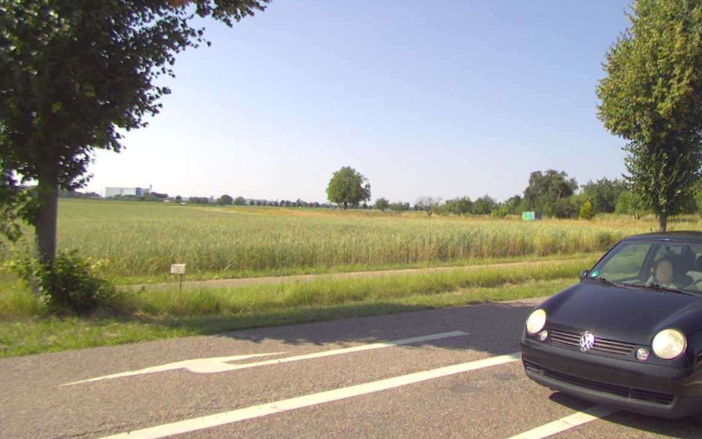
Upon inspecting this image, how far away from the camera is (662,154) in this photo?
19229 mm

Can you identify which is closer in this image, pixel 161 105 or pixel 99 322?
pixel 99 322

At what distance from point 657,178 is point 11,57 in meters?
18.6

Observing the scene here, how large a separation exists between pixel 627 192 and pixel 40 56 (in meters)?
18.7

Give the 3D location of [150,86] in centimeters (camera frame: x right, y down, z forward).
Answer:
(-334, -215, 1040)

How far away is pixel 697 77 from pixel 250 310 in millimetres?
16173

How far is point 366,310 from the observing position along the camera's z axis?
31.7 ft

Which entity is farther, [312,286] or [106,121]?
[312,286]

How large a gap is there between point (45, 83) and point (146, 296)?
350 centimetres

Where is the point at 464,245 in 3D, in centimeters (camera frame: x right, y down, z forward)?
(427, 96, 2196)

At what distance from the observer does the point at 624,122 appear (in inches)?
800

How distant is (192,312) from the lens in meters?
10.2

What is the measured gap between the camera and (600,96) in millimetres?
20770

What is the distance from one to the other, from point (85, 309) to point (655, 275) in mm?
7878

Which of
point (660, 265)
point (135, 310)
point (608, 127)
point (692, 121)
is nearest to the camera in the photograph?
point (660, 265)

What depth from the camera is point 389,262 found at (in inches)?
745

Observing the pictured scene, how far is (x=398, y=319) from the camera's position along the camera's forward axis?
8.99 meters

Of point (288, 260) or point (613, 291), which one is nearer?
point (613, 291)

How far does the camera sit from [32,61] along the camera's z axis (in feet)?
26.6

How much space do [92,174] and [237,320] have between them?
121 inches

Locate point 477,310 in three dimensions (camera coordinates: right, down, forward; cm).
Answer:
(213, 148, 987)

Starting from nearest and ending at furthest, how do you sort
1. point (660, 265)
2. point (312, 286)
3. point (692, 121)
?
point (660, 265)
point (312, 286)
point (692, 121)

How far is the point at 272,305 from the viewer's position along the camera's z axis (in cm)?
1093
